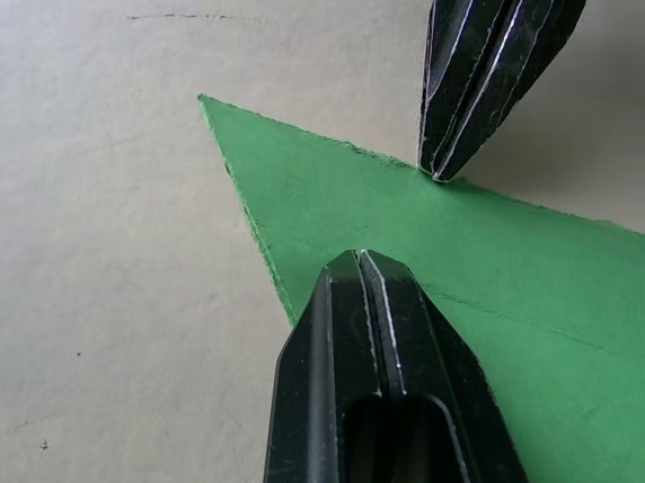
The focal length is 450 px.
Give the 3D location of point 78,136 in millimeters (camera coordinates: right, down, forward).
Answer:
(-68, -29, 122)

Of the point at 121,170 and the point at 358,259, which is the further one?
the point at 121,170

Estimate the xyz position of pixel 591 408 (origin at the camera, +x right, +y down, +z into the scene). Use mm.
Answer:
(56, 35, 92)

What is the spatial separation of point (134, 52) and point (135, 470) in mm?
116

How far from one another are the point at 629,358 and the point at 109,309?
0.387ft

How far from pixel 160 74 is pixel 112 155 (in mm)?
30

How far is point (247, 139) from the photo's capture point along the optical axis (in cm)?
11.9

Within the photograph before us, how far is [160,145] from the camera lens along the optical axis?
0.121 m

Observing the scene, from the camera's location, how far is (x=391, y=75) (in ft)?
0.433

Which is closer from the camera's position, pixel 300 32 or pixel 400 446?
pixel 400 446

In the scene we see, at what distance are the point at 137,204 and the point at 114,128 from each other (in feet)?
0.086

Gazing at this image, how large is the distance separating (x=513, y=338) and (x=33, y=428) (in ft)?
0.345

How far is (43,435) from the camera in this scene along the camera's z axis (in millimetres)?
92

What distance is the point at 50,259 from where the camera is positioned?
0.353 ft

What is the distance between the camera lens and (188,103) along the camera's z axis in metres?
0.127

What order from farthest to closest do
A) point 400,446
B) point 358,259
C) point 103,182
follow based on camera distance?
point 103,182 → point 358,259 → point 400,446

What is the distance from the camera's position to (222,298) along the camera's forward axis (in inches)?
4.09

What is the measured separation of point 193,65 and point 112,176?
43 mm

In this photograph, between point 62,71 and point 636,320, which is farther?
point 62,71

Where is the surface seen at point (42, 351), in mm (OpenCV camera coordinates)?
(-63, 25, 99)

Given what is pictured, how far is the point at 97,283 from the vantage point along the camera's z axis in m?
0.105

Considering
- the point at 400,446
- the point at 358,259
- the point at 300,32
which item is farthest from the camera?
the point at 300,32

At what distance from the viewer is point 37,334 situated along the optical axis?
0.100m
